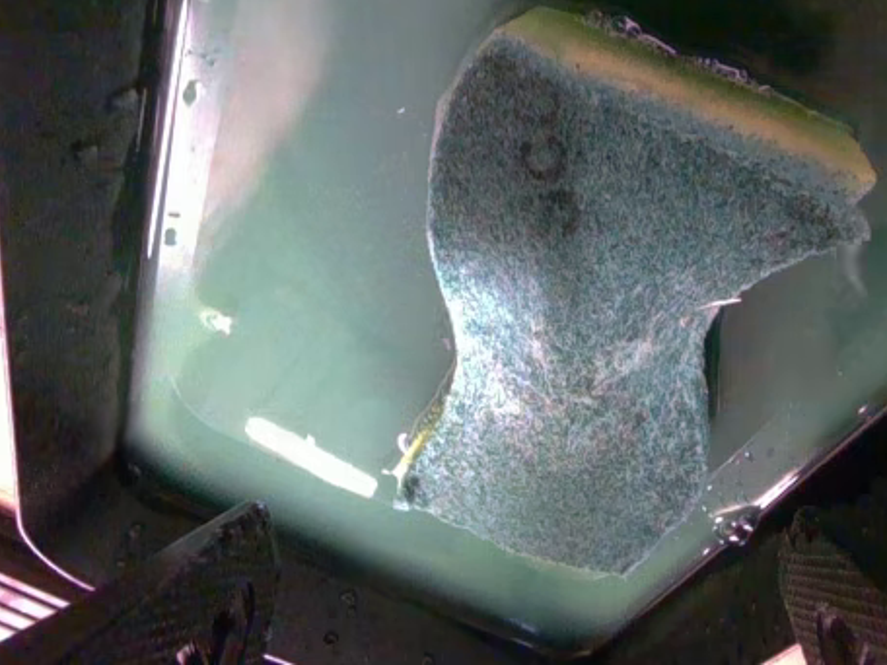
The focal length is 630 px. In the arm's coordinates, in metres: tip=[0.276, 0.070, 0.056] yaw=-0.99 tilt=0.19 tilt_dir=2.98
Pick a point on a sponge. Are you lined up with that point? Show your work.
Sponge: at (584, 315)
Spot straight below the gripper: (545, 406)
Gap right in the image ≈ 0.006 m
Gap up in the image ≈ 0.022 m
Image right, in the arm's axes = (cos(yaw), sin(yaw)) = (cos(-0.99), sin(-0.99)) = (0.549, -0.836)
Image up, in the arm's axes = (-sin(yaw), cos(yaw)) = (0.836, 0.549)
Move = gap right × image right + gap up × image up = 0.006 × (0.549, -0.836) + 0.022 × (0.836, 0.549) = (0.022, 0.007) m
New position = tip + move = (0.276, 0.070) + (0.022, 0.007) = (0.298, 0.077) m
Length of the move = √(0.022² + 0.007²) = 0.023 m
Lined up (within 0.02 m)? 0.023 ≥ 0.02, so no
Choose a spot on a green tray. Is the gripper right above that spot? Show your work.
Green tray: at (294, 257)
Spot straight below the gripper: (545, 406)
Gap right in the image ≈ -0.065 m
Gap up in the image ≈ 0.009 m
Image right, in the arm's axes = (cos(yaw), sin(yaw)) = (cos(-0.99), sin(-0.99)) = (0.549, -0.836)
Image up, in the arm's axes = (-sin(yaw), cos(yaw)) = (0.836, 0.549)
Move = gap right × image right + gap up × image up = -0.065 × (0.549, -0.836) + 0.009 × (0.836, 0.549) = (-0.028, 0.059) m
New position = tip + move = (0.276, 0.070) + (-0.028, 0.059) = (0.248, 0.129) m
Length of the move = √((-0.028)² + 0.059²) = 0.065 m
Lined up (within 0.02 m)? 0.065 ≥ 0.02, so no
